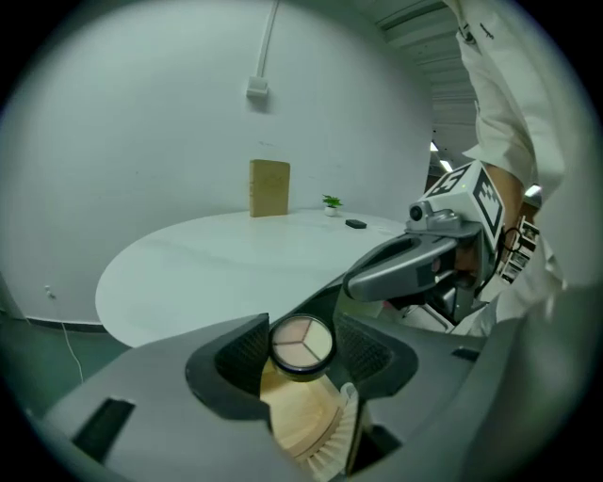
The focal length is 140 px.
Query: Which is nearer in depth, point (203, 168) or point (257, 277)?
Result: point (257, 277)
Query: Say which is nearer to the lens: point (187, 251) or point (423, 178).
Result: point (187, 251)
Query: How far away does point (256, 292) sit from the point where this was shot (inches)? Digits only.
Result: 7.7
